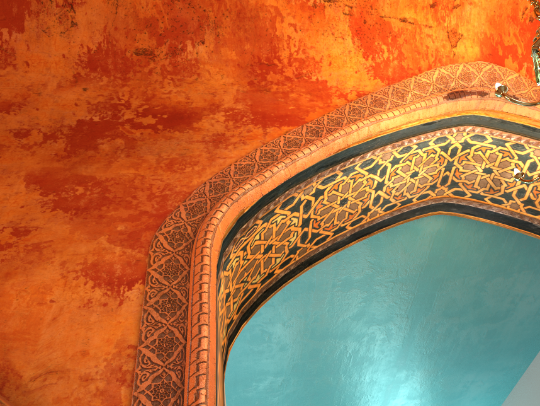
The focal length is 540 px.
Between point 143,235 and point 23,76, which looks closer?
point 143,235

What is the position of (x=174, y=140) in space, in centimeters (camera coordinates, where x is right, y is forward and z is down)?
(-54, 343, -36)

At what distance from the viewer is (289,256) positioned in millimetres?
3862

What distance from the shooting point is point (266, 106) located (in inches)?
146

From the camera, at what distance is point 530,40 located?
404cm

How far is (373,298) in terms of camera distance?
5.58 metres

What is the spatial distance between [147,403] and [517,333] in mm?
5653

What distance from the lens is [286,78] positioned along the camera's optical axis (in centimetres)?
384

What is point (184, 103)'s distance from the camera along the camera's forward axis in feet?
12.1

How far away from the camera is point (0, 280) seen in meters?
2.68

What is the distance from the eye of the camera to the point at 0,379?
2.34 m

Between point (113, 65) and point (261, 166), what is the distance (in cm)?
124

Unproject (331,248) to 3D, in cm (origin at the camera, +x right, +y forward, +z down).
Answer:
(48, 422, 36)

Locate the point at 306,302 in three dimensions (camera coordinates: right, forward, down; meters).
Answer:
(0.38, 5.52, 1.01)

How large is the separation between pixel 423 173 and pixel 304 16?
4.83ft

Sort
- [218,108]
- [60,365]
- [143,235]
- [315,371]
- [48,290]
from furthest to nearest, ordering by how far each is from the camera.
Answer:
[315,371]
[218,108]
[143,235]
[48,290]
[60,365]

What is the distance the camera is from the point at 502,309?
598 centimetres

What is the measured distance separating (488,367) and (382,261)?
3.22 meters

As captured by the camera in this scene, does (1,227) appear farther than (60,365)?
Yes

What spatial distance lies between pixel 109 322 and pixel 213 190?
893 millimetres

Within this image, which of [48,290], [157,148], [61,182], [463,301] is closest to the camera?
[48,290]

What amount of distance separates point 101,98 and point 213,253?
1.47 metres

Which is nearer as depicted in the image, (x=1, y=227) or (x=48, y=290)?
(x=48, y=290)
